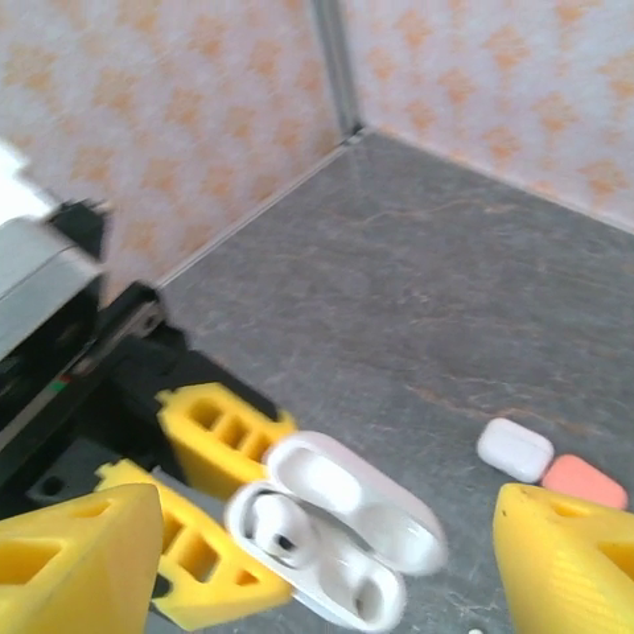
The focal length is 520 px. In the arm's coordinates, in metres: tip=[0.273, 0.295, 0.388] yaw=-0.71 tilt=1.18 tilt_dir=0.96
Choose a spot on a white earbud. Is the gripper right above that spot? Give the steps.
White earbud: at (284, 534)
Going straight down, the gripper lands at: (387, 603)
Gap right in the image ≈ -0.025 m
Gap up in the image ≈ 0.013 m
Image right, in the arm's axes = (cos(yaw), sin(yaw)) = (cos(-0.71), sin(-0.71)) = (0.758, -0.652)
Image up, in the arm's axes = (-sin(yaw), cos(yaw)) = (0.652, 0.758)
Move = gap right · image right + gap up · image up = -0.025 · (0.758, -0.652) + 0.013 · (0.652, 0.758) = (-0.010, 0.026) m
New position = tip + move = (0.273, 0.295) + (-0.010, 0.026) = (0.263, 0.321) m
Distance to move = √((-0.010)² + 0.026²) = 0.028 m
Lined up (within 0.02 m)? 0.028 ≥ 0.02, so no
